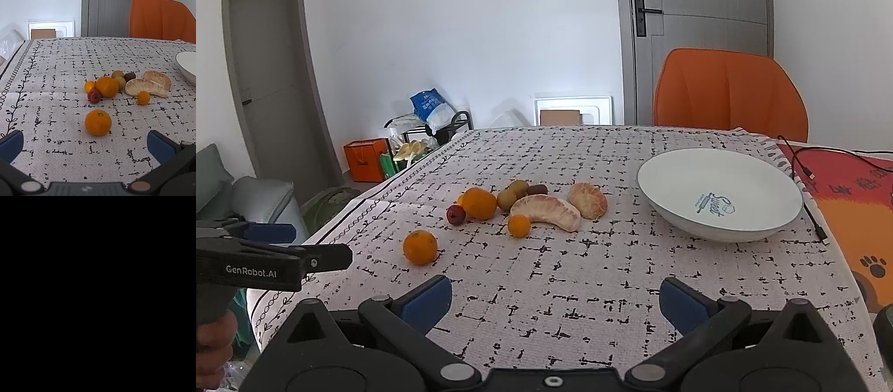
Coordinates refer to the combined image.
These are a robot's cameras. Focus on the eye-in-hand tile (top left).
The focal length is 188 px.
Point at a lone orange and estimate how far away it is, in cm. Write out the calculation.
Location: (97, 122)
Edges: (84, 123), (111, 123)
Size in pixels = 111 - 84 = 27 px
Actual size ≈ 3.8 cm
Depth = focal length × actual size / size in pixels = 188 × 3.8 / 27 = 26.5 cm
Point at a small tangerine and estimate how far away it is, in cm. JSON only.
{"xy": [143, 97], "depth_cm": 32.5}
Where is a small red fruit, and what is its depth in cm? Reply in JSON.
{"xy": [94, 95], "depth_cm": 32.3}
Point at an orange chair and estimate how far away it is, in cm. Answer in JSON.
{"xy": [164, 20], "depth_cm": 92.5}
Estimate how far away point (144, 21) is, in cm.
86.1
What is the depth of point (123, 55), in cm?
51.6
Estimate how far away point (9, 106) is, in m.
0.312
